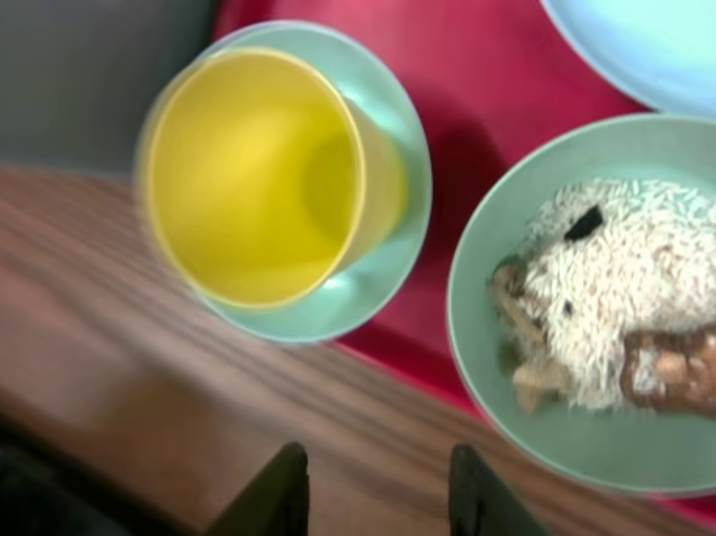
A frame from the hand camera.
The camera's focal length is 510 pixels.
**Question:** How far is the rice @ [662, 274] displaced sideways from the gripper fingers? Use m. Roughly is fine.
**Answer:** right by 0.10 m

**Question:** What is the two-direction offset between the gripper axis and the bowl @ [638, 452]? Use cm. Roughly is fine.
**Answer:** right by 9 cm, down by 6 cm

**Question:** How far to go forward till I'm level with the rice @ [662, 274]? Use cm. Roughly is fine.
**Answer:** around 10 cm

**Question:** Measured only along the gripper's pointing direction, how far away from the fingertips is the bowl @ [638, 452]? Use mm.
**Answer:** around 67 mm

